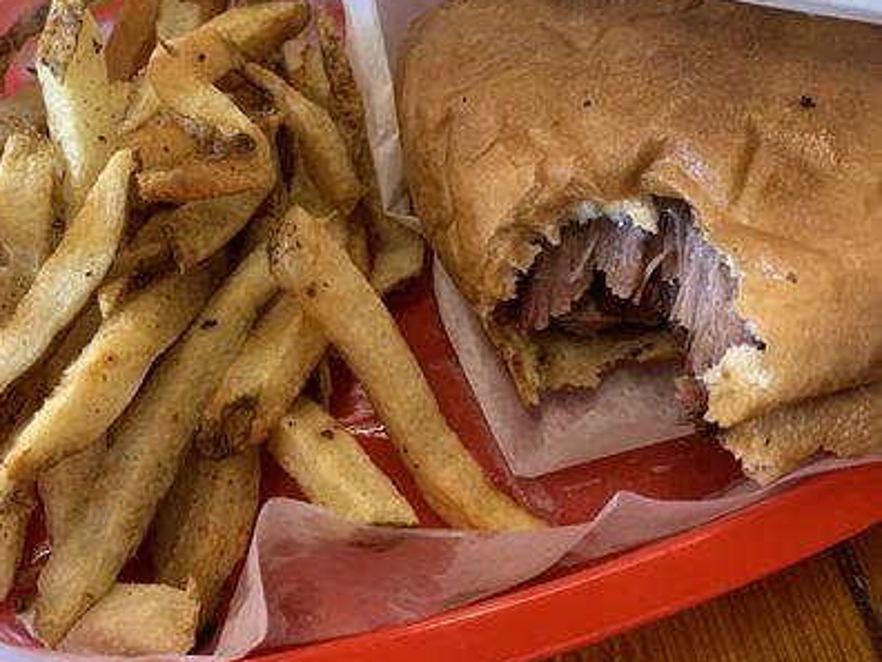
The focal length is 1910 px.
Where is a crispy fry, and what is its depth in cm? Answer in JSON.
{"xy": [150, 453], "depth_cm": 36.7}
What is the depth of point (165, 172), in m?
0.37
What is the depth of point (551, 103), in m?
0.40
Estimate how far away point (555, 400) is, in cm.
41.5
